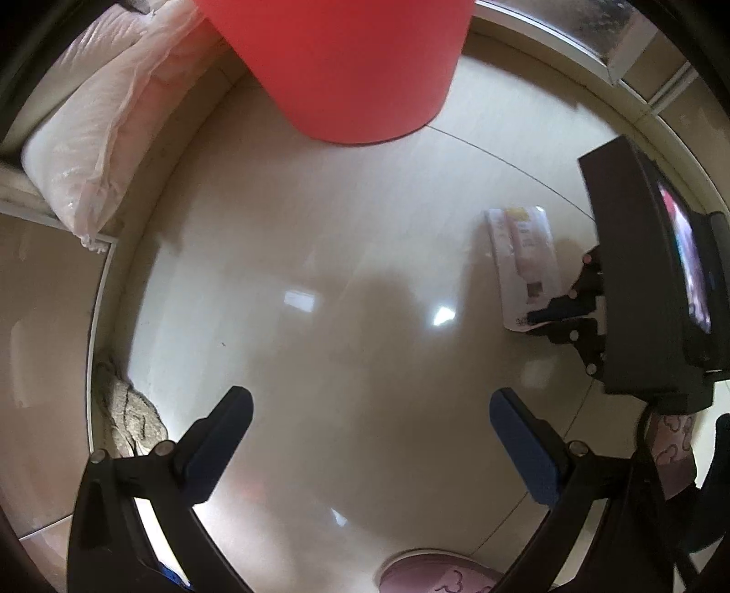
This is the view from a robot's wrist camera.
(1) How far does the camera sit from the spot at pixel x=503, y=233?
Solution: The camera is 0.188 metres from the spot at pixel x=503, y=233.
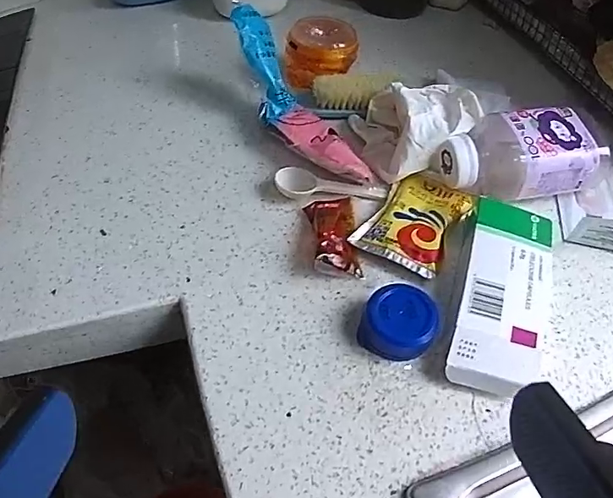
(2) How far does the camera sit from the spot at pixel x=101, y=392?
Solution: The camera is 0.533 metres from the spot at pixel x=101, y=392.
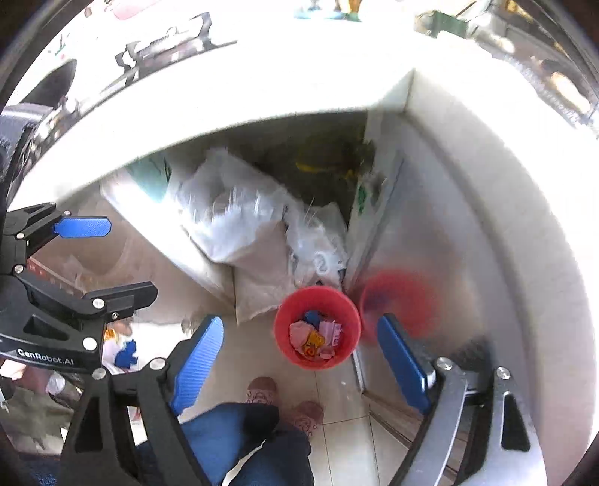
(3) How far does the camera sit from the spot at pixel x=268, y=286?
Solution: The camera is 0.639 metres from the spot at pixel x=268, y=286.
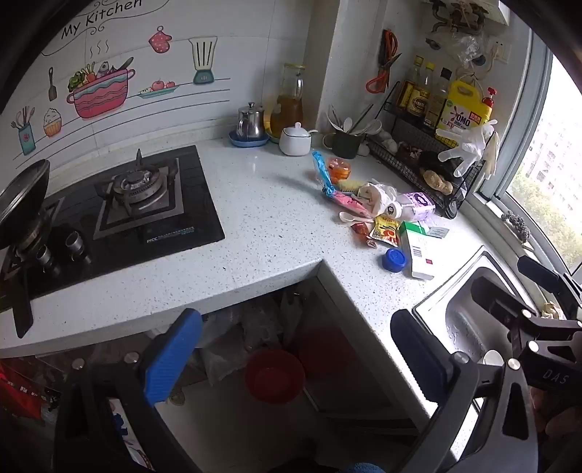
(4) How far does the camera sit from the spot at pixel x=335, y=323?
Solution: The camera is 0.400 metres from the spot at pixel x=335, y=323.
